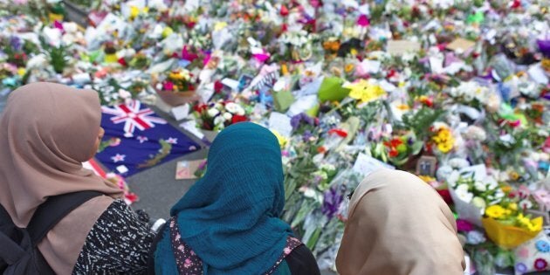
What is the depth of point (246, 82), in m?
5.227
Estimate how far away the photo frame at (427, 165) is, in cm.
362.1
